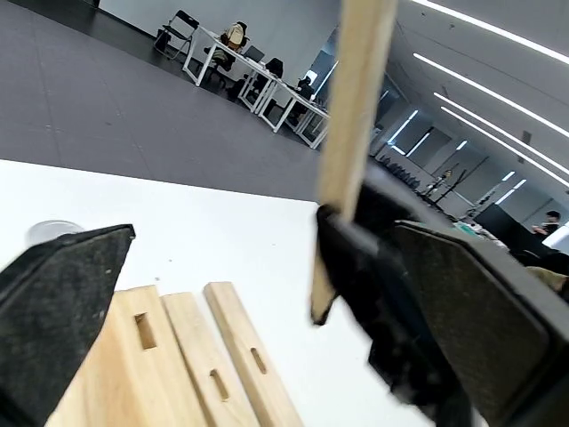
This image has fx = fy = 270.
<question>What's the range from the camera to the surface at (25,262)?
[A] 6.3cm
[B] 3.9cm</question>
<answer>A</answer>
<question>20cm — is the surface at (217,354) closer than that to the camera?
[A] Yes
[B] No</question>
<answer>B</answer>
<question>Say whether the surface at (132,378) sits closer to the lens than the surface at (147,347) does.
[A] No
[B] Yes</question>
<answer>B</answer>
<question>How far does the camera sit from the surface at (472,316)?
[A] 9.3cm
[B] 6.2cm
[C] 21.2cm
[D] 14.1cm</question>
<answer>B</answer>
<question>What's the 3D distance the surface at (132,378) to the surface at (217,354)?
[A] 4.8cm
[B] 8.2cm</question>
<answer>B</answer>
